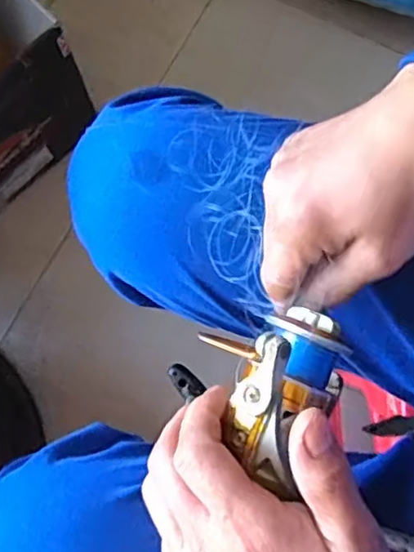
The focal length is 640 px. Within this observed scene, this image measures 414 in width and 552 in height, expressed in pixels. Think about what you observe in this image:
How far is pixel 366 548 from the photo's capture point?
0.880 feet

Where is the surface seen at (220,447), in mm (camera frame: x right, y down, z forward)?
(6, 70, 279)

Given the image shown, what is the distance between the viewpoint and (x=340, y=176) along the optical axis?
0.28 meters

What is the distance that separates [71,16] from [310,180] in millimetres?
766

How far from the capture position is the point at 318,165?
0.971ft

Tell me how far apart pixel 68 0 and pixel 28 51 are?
34.2 cm

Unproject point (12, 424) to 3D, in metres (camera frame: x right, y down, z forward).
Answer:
(-0.226, 0.168, 0.764)

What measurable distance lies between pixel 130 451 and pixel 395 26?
758mm

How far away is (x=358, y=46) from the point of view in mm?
916

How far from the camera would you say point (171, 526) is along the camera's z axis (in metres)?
0.29

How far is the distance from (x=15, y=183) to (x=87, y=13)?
0.30 m

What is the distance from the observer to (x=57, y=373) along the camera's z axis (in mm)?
825

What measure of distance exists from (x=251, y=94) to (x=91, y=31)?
26.0 cm

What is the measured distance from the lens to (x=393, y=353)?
40.7 centimetres

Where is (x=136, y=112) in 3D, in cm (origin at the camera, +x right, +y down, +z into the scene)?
(-4.5, -10.4, 39.3)

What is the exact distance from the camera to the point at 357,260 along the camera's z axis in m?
0.30

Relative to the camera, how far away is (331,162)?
0.29 meters
